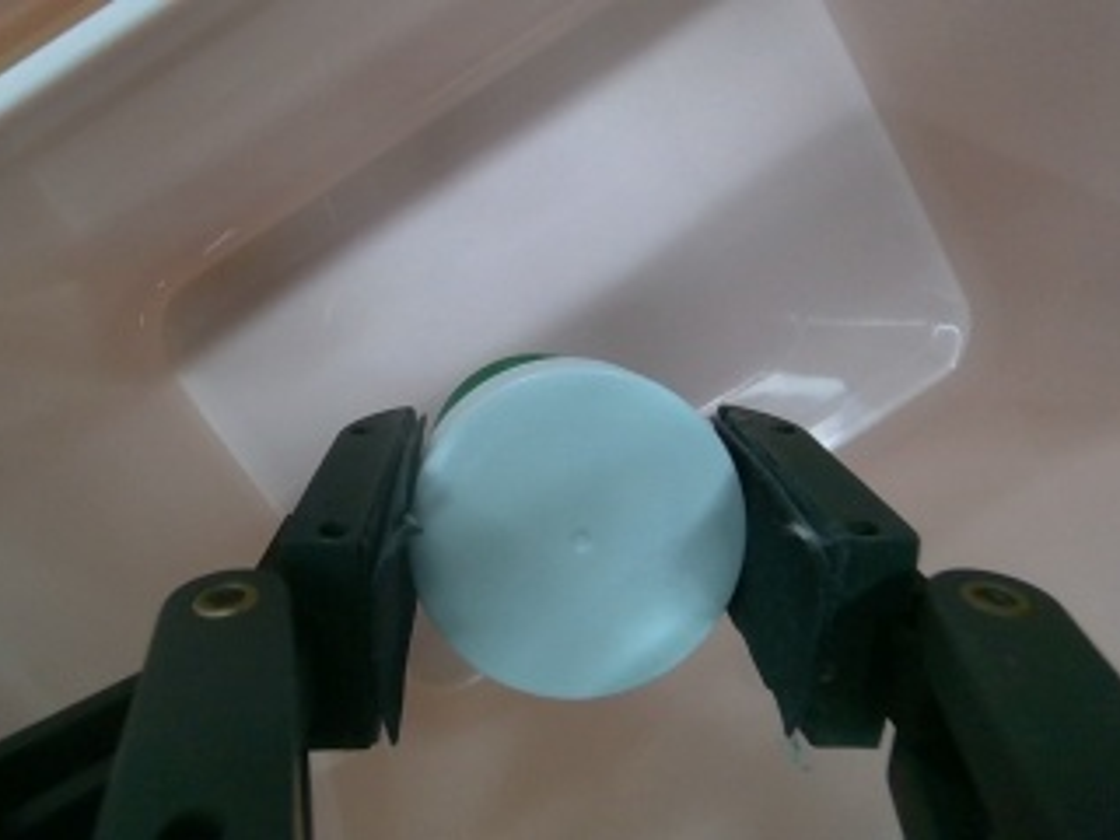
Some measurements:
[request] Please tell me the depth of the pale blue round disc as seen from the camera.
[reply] 0.089 m
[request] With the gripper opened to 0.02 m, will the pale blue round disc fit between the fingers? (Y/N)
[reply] N
